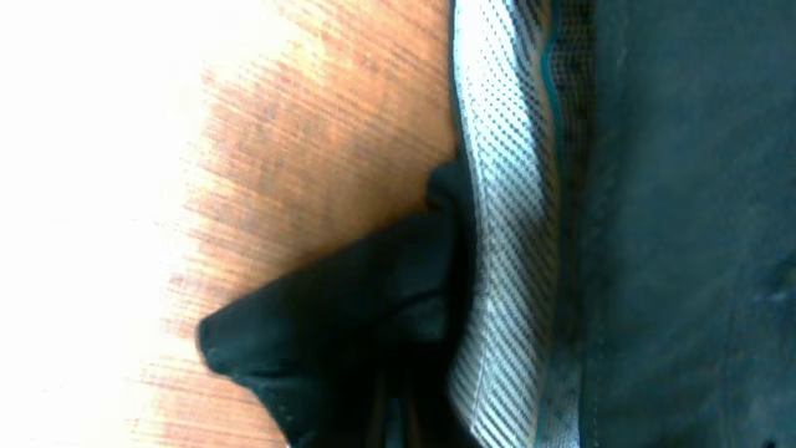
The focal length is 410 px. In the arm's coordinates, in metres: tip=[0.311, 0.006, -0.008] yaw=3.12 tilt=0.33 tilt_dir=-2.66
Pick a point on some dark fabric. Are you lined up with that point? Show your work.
Dark fabric: pixel (332, 341)
Spot straight below the gripper: (394, 367)
Gap right in the image ≈ -0.013 m
Gap up in the image ≈ 0.008 m
Image right, in the arm's axes = (cos(yaw), sin(yaw)) = (cos(3.12), sin(3.12)) = (-1.000, 0.022)
Image up, in the arm's axes = (-sin(yaw), cos(yaw)) = (-0.022, -1.000)
Move = gap right × image right + gap up × image up = -0.013 × (-1.000, 0.022) + 0.008 × (-0.022, -1.000) = (0.013, -0.008) m
Goal = tip + move = (0.311, 0.006) + (0.013, -0.008) = (0.324, -0.002) m
Length of the move = √(0.013² + (-0.008)²) = 0.015 m
Lined up (within 0.02 m)? 0.015 < 0.02, so yes
